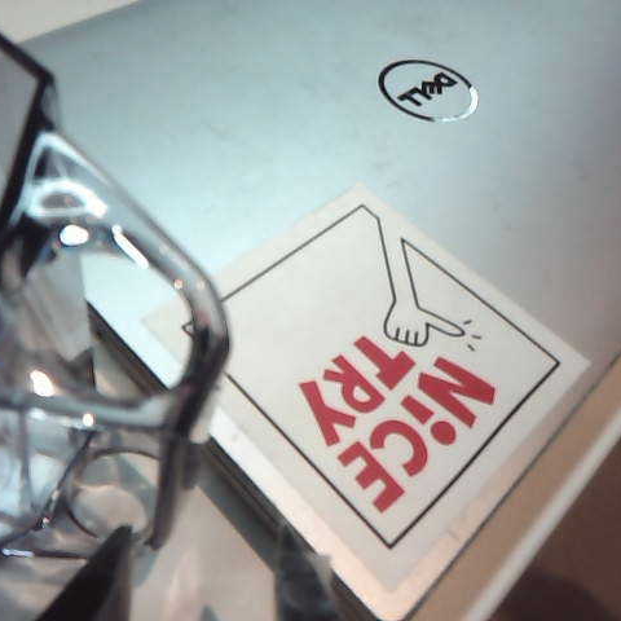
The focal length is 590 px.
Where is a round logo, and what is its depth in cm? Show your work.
Pixel: (428, 91)
Edge pixels: (378, 81), (477, 100)
Size in pixels = √((477 − 378)² + (100 − 81)²) = 101 px
Physical size ≈ 4.0 cm
Distance = focal length × physical size ÷ size in pixels = 590 × 4.0 ÷ 101 = 23.4 cm
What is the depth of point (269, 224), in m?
0.187
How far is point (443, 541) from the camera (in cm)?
13.6
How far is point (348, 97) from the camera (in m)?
0.229
